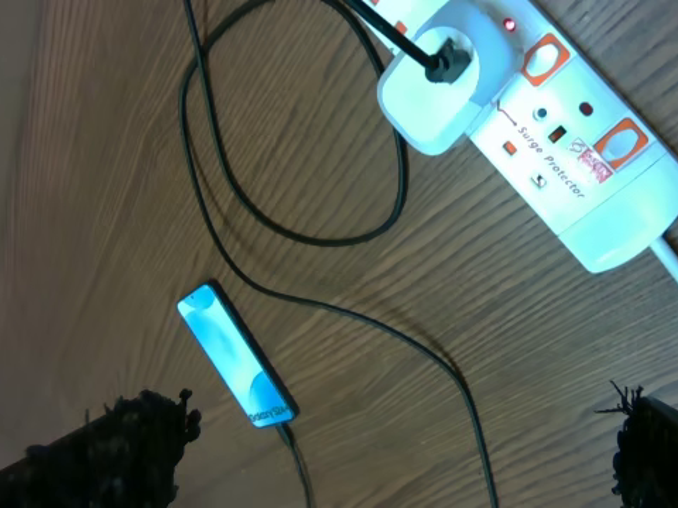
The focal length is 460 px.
The TCP must translate sideways to align with the phone at 233,352, by 6.8 inches left.
The phone at 233,352 has a depth from the camera of 17.8 inches.
